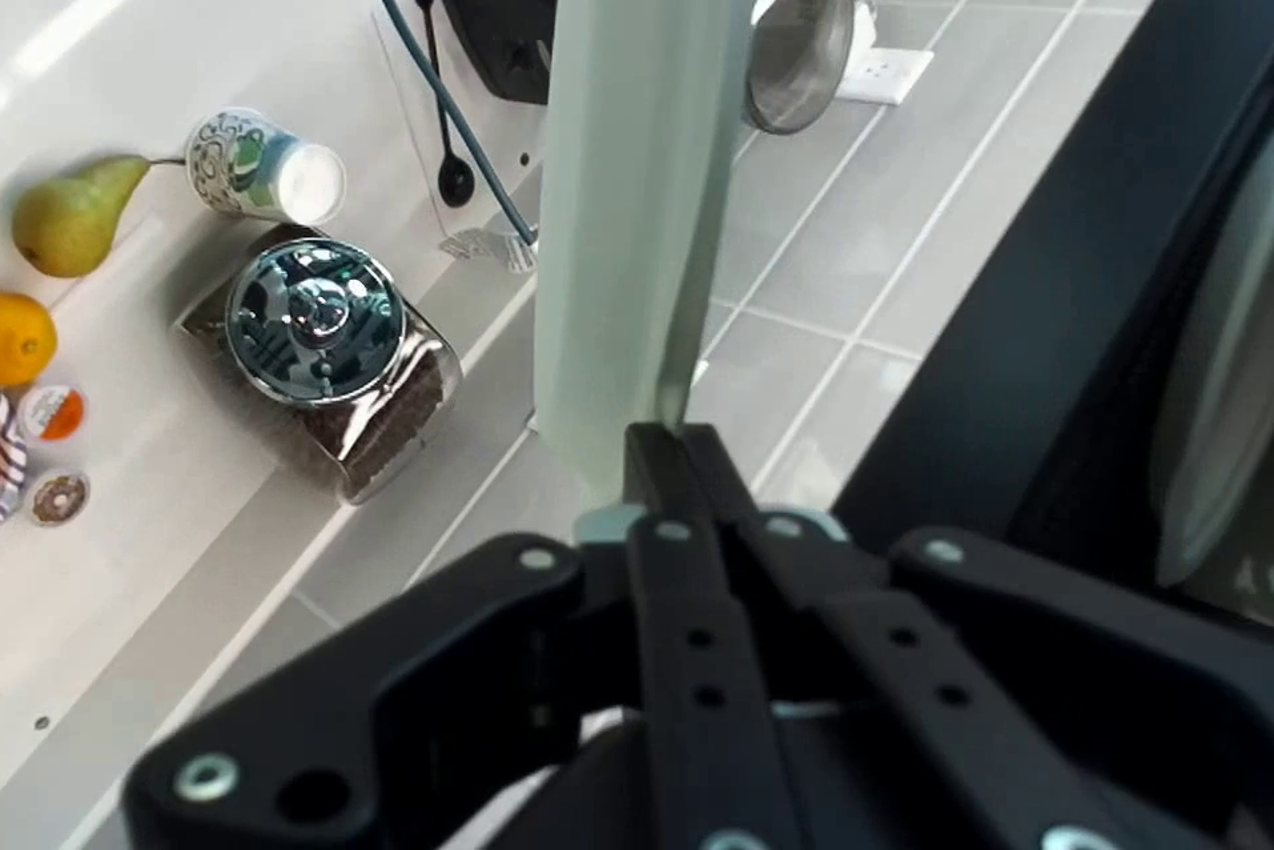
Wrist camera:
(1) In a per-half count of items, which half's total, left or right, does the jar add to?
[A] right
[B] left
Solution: [B] left
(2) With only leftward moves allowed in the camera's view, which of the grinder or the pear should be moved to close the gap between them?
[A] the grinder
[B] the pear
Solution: [A] the grinder
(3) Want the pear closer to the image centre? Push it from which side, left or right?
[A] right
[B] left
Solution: [B] left
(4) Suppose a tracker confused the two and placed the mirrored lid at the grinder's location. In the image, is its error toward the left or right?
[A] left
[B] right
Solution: [B] right
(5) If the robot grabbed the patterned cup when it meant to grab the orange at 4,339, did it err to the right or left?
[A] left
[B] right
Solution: [B] right
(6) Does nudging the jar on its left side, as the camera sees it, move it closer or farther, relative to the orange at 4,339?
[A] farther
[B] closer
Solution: [A] farther
